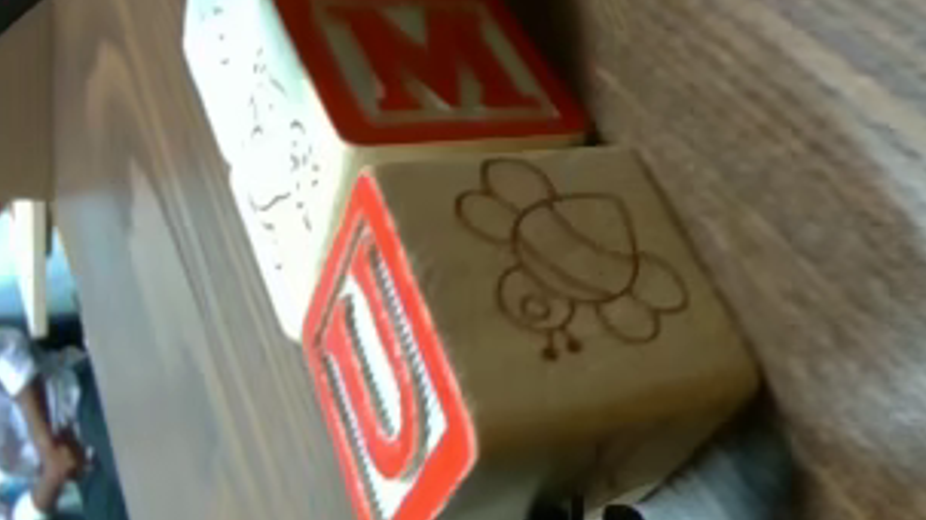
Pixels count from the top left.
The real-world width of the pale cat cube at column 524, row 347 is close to 4.1 centimeters.
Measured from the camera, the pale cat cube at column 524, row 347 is 8.4 centimeters away.
